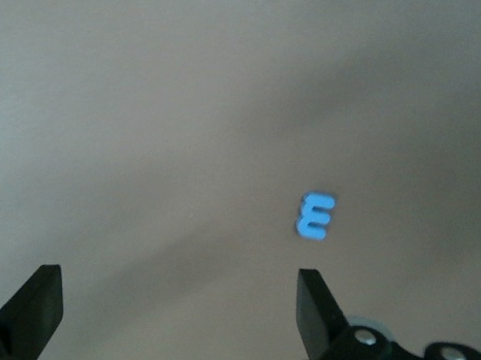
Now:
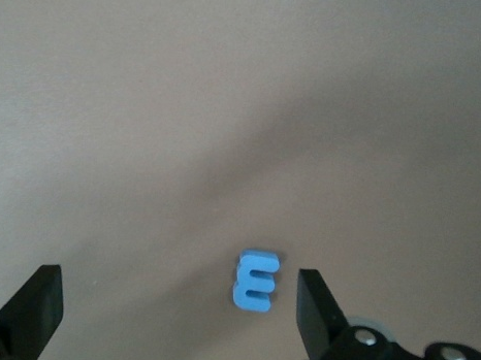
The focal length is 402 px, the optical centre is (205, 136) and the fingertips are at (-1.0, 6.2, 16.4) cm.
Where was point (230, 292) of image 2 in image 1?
[295, 224]
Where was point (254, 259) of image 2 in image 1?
[315, 199]
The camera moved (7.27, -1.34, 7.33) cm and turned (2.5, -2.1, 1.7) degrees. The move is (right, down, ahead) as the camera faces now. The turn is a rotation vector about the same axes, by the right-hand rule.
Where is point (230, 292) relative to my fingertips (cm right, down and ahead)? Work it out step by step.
Match in image 1: (295, 224)
Lens distortion: small
With the camera's turn undone = (295, 224) rotated by (-2.5, 2.1, -1.7) degrees = (315, 240)
Disparity in x = 315 - 230 = 85 px
Pixels from centre = 315 - 205 = 110 px
Depth = (focal length * move right - pixels from centre * move ahead) / disparity = (402 * 7.27 - 110 * 7.33) / 85 = (2922.54 - 806.3) / 85 = 2116.24 / 85 = 24.9 cm
Right of the camera = (x - centre x) * depth / focal length = (230 - 205) * 24.9 / 402 = 1.5 cm
Down from the camera = (y - centre y) * depth / focal length = (292 - 136) * 24.9 / 402 = 9.7 cm
From the fingertips = (right, down, depth) - fingertips = (1.5, 9.7, 24.9) - (-1.0, 6.2, 16.4) = (2.5, 3.5, 8.5) cm
If I closed now, would that point be between the fingertips? no
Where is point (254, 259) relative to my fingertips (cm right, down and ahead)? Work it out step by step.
Match in image 1: (315, 199)
Lens distortion: small
With the camera's turn undone = (315, 199) rotated by (-2.5, 2.1, -1.7) degrees = (334, 214)
Disparity in x = 334 - 254 = 80 px
Pixels from centre = 334 - 205 = 129 px
Depth = (focal length * move right - pixels from centre * move ahead) / disparity = (402 * 7.27 - 129 * 7.33) / 80 = (2922.54 - 945.57) / 80 = 1976.97 / 80 = 24.7 cm
Right of the camera = (x - centre x) * depth / focal length = (254 - 205) * 24.7 / 402 = 3.0 cm
Down from the camera = (y - centre y) * depth / focal length = (259 - 136) * 24.7 / 402 = 7.6 cm
From the fingertips = (right, down, depth) - fingertips = (3.0, 7.6, 24.7) - (-1.0, 6.2, 16.4) = (4.0, 1.4, 8.3) cm
If I closed now, would that point be between the fingertips? no
